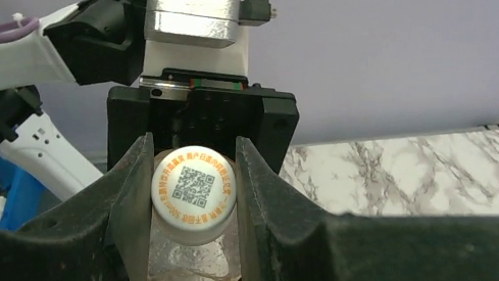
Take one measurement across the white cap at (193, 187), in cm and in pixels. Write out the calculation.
Actual size ~ 3.0 cm
Opposite edges: (193, 146), (193, 244)
Size in pixels = 244 - 146 = 98 px
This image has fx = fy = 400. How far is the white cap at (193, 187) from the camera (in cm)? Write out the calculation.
Distance = focal length * actual size / size in pixels = 400 * 3.0 / 98 = 12.2 cm
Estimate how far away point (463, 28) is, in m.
0.737
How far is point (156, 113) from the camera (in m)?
0.231
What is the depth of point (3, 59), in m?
0.387
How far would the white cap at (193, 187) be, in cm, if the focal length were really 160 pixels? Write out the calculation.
Distance = focal length * actual size / size in pixels = 160 * 3.0 / 98 = 4.9 cm
